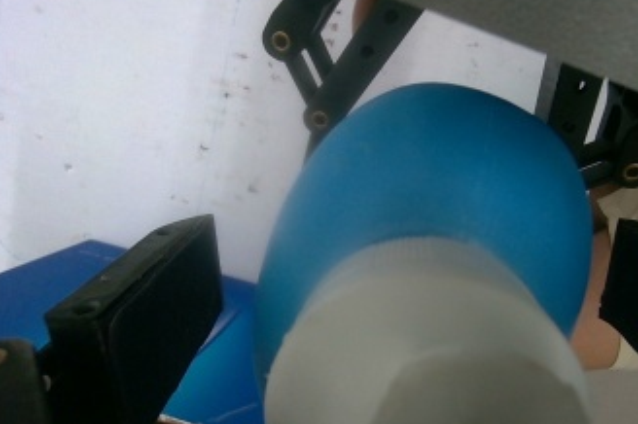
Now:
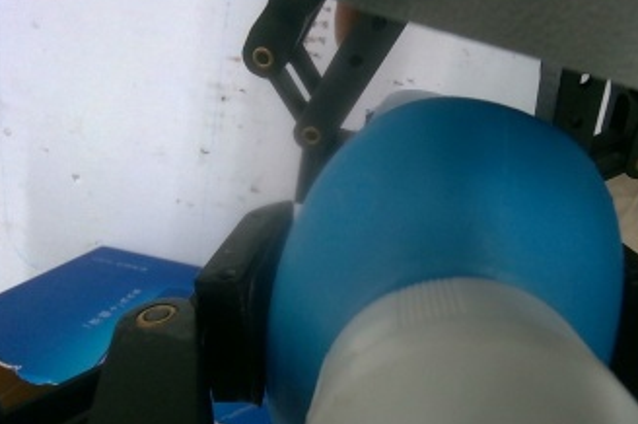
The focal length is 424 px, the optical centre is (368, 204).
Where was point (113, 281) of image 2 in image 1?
hidden
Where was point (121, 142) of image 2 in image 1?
[118, 134]
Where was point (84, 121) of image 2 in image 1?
[81, 110]
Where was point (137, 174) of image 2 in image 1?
[132, 167]
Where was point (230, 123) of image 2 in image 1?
[232, 120]
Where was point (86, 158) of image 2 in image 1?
[81, 148]
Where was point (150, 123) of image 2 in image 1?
[150, 116]
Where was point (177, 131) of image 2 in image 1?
[177, 125]
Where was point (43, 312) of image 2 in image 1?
[25, 302]
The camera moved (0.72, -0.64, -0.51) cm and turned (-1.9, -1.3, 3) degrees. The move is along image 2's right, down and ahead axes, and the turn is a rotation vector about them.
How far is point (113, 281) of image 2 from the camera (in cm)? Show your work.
Match in image 1: hidden, so can't triangulate
Depth by eye ~ 32.4 cm
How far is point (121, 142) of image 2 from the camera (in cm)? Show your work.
Match in image 1: (118, 134)
Lens distortion: small
Corrected for the turn = (118, 134) rotated by (1.9, 1.3, -3) degrees = (126, 133)
Parallax in y = 133 - 142 = -9 px, too small to triangulate
Depth by eye ~ 34.7 cm
